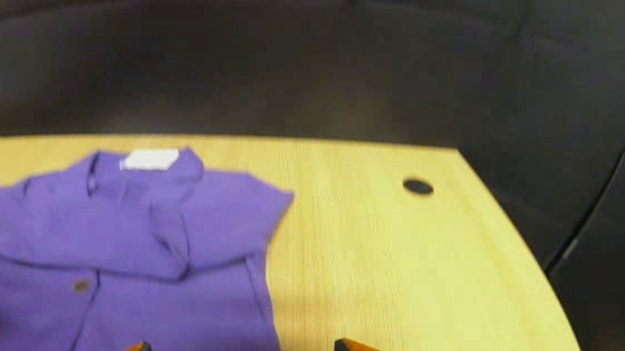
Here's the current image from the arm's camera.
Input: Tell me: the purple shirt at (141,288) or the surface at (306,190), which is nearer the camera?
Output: Going with the purple shirt at (141,288).
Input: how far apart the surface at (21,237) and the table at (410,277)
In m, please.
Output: About 0.454 m.
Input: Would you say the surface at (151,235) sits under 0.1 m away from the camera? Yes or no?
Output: No.
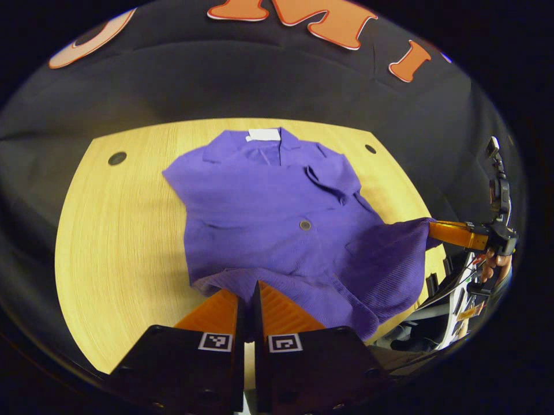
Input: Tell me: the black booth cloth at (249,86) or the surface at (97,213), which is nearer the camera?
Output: Going with the surface at (97,213).
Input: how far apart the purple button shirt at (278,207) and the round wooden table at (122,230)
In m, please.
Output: About 0.321 m.
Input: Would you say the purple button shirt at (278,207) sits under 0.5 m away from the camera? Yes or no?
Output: Yes.
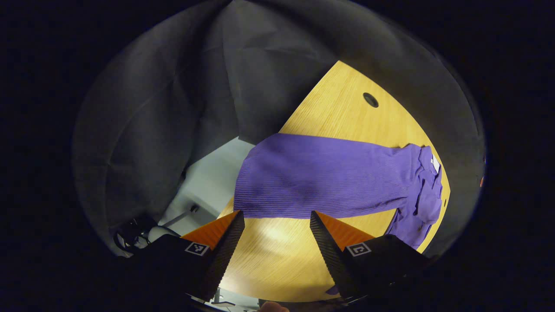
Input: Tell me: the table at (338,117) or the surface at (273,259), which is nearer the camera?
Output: Going with the surface at (273,259).
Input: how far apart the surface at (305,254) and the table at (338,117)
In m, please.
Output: About 0.279 m.
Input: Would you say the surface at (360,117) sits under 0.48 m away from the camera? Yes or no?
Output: Yes.
